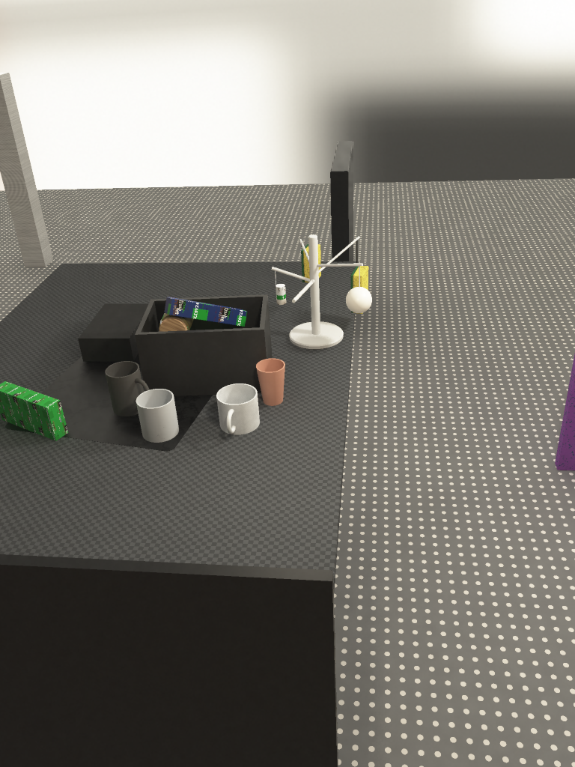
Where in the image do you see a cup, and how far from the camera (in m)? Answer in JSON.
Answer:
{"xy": [271, 380], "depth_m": 1.589}

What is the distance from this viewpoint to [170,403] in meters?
1.50

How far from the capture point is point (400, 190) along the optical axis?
18.514 feet

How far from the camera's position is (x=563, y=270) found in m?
4.05

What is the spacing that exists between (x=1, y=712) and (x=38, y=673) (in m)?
0.15

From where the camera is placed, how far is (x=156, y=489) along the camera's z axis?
1389mm

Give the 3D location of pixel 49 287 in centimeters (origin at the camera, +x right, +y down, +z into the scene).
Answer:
(-80.0, -32.4, 234.1)

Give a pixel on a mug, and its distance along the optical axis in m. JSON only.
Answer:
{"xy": [239, 413], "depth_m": 1.510}

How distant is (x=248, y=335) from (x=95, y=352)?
489 mm

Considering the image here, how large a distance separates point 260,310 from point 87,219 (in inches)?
159.83

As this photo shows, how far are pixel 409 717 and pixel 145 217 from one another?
4.45 metres

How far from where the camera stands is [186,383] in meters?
1.67

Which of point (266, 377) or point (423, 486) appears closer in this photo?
point (266, 377)

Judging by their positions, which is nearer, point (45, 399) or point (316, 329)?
point (45, 399)

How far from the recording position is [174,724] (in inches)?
45.51

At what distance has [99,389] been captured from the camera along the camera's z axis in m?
1.74

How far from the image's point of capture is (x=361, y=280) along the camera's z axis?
1.85 metres

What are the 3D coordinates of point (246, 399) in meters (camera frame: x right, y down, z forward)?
(-0.093, 0.037, 1.590)
